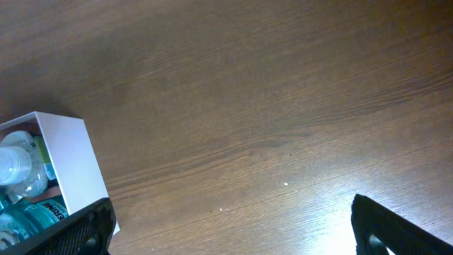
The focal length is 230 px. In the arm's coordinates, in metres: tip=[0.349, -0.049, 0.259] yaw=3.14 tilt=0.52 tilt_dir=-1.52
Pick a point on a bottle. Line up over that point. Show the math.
Bottle: pixel (23, 171)
Where the gripper would land: (230, 165)
Gap right in the picture ≈ -0.232 m
Gap up in the picture ≈ 0.000 m
Picture right, in the arm's axes = (cos(yaw), sin(yaw)) = (cos(3.14), sin(3.14)) = (-1.000, 0.002)
Picture up, in the arm's axes = (-sin(yaw), cos(yaw)) = (-0.002, -1.000)
Move = gap right · picture right + gap up · picture up = -0.232 · (-1.000, 0.002) + 0.000 · (-0.002, -1.000) = (0.232, 0.000) m
Goal = tip + move = (0.349, -0.049) + (0.232, 0.000) = (0.581, -0.049) m
Length of the move = √(0.232² + 0.000²) = 0.232 m
Already lined up (within 0.02 m)? 0.232 ≥ 0.02, so no
